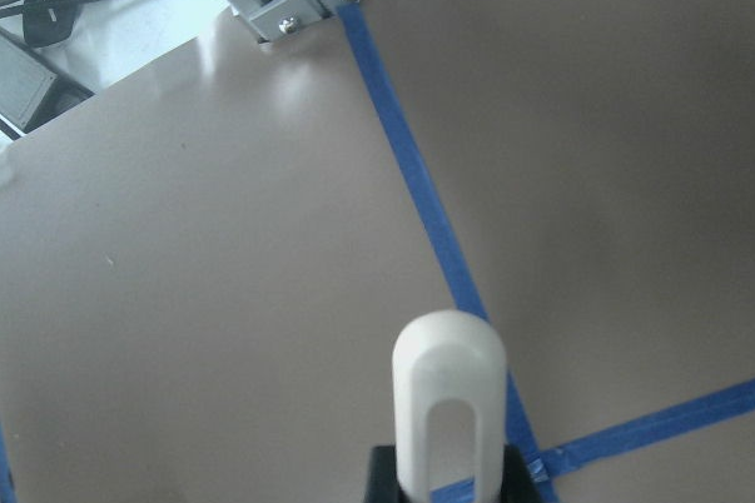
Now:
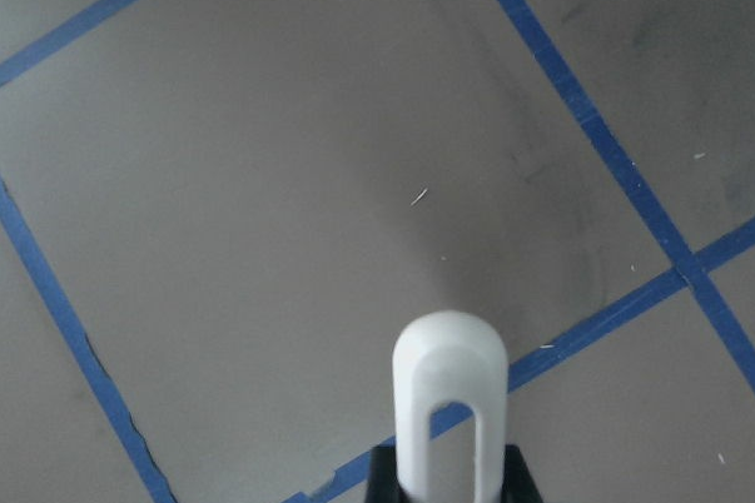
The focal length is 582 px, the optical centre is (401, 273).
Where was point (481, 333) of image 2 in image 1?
moved
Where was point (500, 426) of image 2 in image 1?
moved
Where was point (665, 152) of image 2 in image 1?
out of view
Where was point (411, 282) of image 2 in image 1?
out of view
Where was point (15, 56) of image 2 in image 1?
[618, 421]
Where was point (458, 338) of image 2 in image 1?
moved
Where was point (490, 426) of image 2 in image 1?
moved
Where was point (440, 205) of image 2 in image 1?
out of view
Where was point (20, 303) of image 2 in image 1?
out of view
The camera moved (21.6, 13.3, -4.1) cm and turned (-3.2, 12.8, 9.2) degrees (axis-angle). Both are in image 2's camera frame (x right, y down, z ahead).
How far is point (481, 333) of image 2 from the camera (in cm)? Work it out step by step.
In image 1: it moved, so can't triangulate
Estimated depth ≈ 13.5 cm
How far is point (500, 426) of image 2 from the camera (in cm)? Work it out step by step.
In image 1: it moved, so can't triangulate
Estimated depth ≈ 13.6 cm
